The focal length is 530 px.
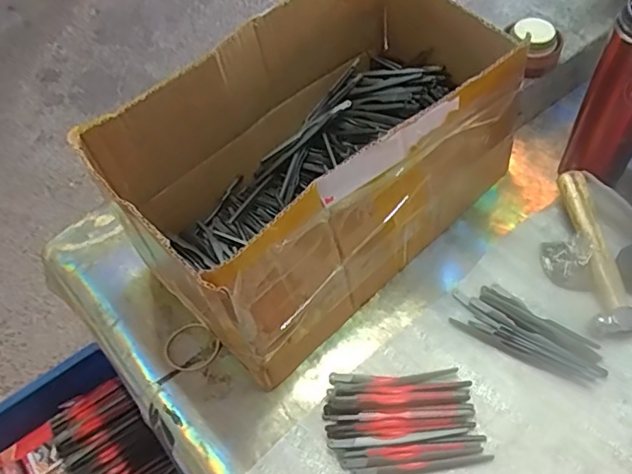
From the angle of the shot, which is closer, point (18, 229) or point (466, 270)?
point (466, 270)

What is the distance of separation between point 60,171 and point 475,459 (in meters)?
1.21

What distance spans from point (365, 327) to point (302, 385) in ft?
0.23

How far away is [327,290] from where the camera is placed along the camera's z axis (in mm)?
398

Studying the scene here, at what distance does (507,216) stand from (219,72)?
28.6cm

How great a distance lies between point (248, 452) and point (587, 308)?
0.983ft

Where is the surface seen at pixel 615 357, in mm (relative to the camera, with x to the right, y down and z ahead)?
(238, 95, 398)

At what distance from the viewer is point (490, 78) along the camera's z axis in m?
0.40

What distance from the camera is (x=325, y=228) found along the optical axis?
14.43 inches

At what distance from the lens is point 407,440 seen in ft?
1.24

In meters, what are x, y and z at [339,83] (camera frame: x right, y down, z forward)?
(0.025, -0.152, 0.542)

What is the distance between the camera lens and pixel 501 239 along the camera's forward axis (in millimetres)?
479

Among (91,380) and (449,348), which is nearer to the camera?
(449,348)

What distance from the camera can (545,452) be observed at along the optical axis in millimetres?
367

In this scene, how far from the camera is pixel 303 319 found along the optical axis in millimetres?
392

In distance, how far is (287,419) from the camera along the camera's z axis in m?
0.41

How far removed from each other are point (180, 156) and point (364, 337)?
214 mm

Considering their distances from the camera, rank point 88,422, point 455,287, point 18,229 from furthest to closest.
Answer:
point 18,229 > point 88,422 > point 455,287

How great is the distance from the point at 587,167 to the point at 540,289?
0.440 feet

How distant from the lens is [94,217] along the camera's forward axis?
539 millimetres

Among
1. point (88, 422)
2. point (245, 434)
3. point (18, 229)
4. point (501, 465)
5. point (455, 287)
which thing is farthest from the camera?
point (18, 229)

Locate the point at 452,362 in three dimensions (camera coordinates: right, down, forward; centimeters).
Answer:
(11.0, 10.1, 41.7)

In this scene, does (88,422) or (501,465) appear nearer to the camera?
(501,465)
